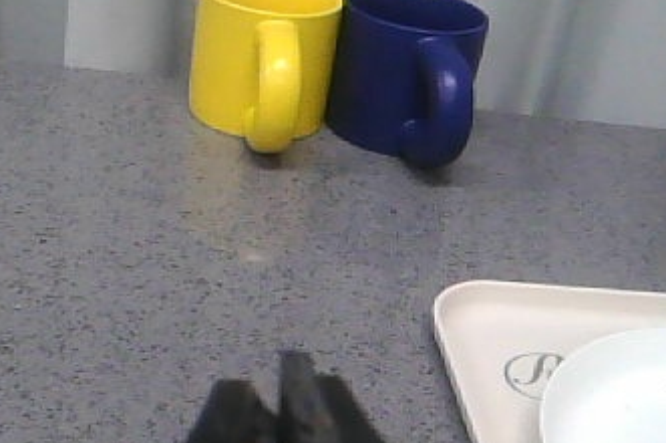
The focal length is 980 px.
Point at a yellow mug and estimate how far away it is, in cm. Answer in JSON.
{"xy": [264, 23], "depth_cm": 55.9}
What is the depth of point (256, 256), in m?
0.480
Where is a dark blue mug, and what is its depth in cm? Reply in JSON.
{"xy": [407, 53], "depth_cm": 56.8}
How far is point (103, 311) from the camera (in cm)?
42.4
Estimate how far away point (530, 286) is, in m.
0.463
